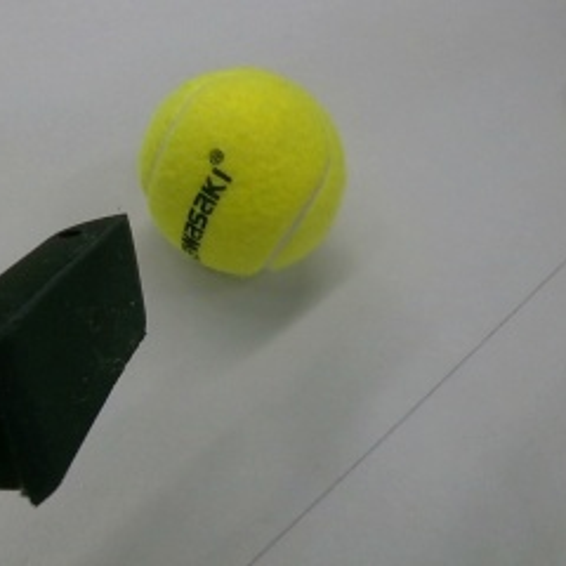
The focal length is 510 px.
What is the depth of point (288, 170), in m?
0.14
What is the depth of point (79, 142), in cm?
20.7
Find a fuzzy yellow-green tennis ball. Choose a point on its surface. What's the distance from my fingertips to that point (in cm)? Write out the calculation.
Where the fingertips would meet: pixel (362, 261), depth ≈ 10.8 cm
Fuzzy yellow-green tennis ball: pixel (241, 166), depth ≈ 13.9 cm
Ahead = object depth − fingertip depth = 13.9 − 10.8 = 3.1 cm
Right of the fingertips ≈ -3.1 cm
Down from the fingertips ≈ -2.7 cm
Total distance = √(ahead² + right² + down²) = √(3.1² + (-3.1)² + (-2.7)²) = 5.1 cm
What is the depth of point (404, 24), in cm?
29.0
